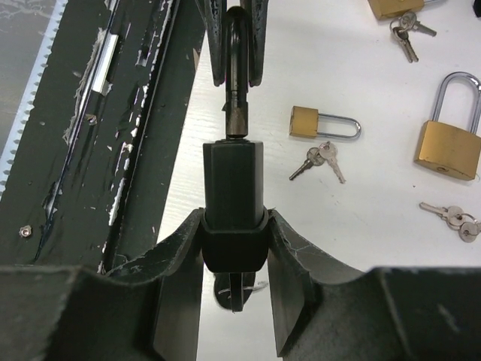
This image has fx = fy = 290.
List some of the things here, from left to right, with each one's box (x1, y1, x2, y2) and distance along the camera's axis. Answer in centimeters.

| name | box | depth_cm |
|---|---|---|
| metal nut | [19, 225, 32, 238] | 27.3 |
| metal nut | [86, 114, 97, 126] | 30.2 |
| silver key | [289, 147, 325, 180] | 29.6 |
| brass padlock | [289, 106, 362, 140] | 29.2 |
| silver key | [319, 141, 346, 184] | 29.6 |
| silver key | [392, 26, 419, 63] | 32.0 |
| silver key | [399, 11, 437, 37] | 32.3 |
| brass padlock | [415, 72, 481, 180] | 28.5 |
| silver key | [419, 202, 464, 227] | 28.5 |
| silver key | [458, 222, 480, 243] | 28.2 |

